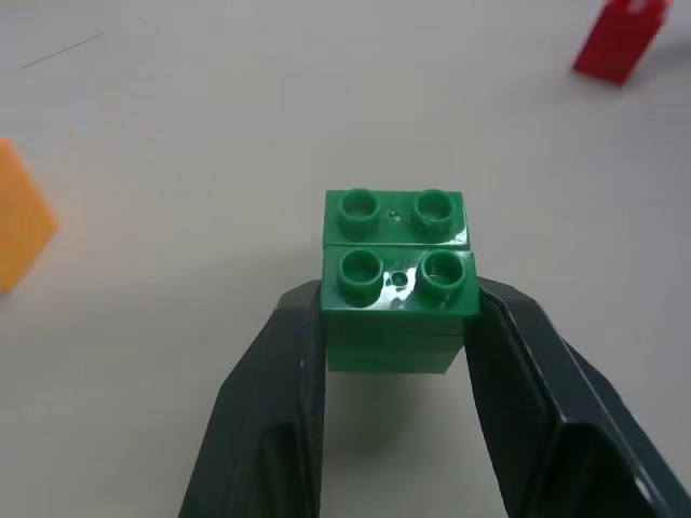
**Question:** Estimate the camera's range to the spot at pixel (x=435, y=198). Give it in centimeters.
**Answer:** about 9.7 centimetres

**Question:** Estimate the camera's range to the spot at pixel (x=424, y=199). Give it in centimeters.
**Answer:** about 9.7 centimetres

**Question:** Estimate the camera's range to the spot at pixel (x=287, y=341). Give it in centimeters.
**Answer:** about 7.2 centimetres

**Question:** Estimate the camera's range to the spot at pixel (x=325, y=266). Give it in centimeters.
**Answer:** about 9.1 centimetres

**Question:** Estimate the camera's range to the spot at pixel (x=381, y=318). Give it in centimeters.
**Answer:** about 8.8 centimetres

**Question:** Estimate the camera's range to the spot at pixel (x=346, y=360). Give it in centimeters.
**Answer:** about 10.5 centimetres

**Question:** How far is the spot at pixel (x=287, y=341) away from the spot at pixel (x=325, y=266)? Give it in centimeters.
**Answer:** about 2.4 centimetres

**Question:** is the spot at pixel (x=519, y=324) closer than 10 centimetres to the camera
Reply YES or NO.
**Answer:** YES

